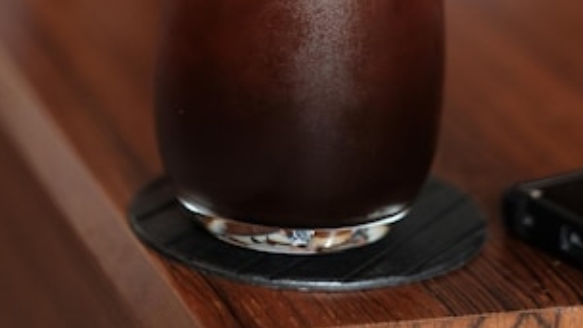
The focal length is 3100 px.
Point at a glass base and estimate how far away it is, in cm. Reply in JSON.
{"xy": [294, 234], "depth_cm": 80.8}
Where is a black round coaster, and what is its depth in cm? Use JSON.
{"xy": [351, 269], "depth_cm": 80.6}
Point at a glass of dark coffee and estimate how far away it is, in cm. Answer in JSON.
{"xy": [302, 23], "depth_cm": 79.0}
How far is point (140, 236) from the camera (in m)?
0.826
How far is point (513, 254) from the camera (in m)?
0.828
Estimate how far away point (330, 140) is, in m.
0.796
